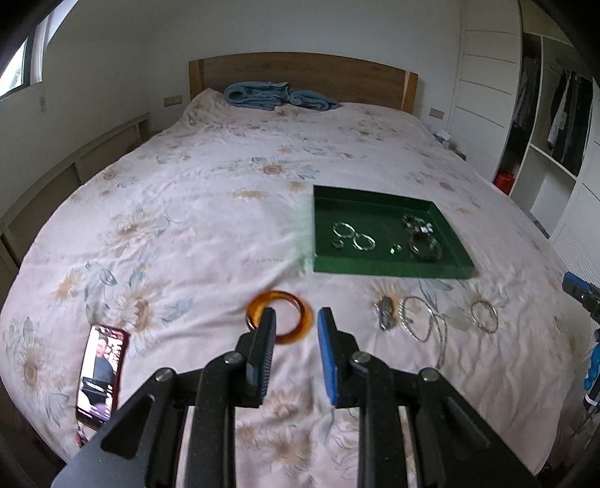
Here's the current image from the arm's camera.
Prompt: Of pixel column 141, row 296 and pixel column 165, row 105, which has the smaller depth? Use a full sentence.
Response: When pixel column 141, row 296 and pixel column 165, row 105 are compared by distance to the camera, the closer is pixel column 141, row 296.

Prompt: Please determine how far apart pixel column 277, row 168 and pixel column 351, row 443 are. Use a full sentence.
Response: The Euclidean distance from pixel column 277, row 168 to pixel column 351, row 443 measures 0.631 m.

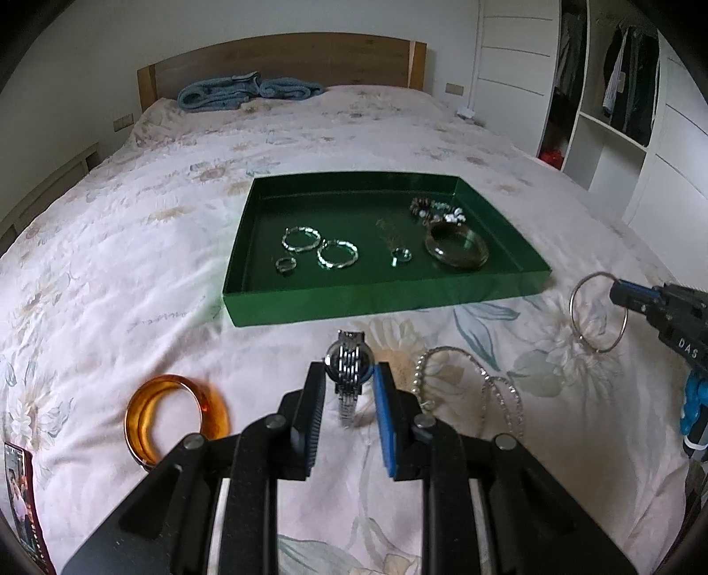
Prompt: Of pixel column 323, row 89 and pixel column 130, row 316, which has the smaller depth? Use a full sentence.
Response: When pixel column 323, row 89 and pixel column 130, row 316 are compared by distance to the camera, the closer is pixel column 130, row 316.

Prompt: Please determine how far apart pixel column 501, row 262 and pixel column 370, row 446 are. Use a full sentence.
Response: The Euclidean distance from pixel column 501, row 262 to pixel column 370, row 446 measures 0.239 m.

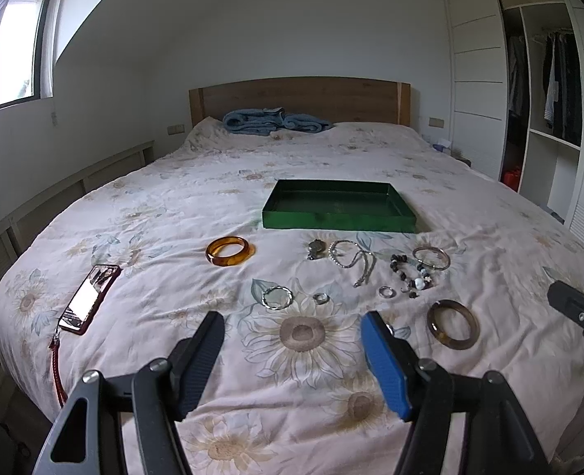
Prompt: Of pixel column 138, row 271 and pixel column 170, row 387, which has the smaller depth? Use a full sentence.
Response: When pixel column 138, row 271 and pixel column 170, row 387 are compared by distance to the camera, the closer is pixel column 170, row 387.

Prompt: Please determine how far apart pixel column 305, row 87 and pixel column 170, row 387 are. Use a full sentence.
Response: The Euclidean distance from pixel column 305, row 87 to pixel column 170, row 387 measures 2.124 m.

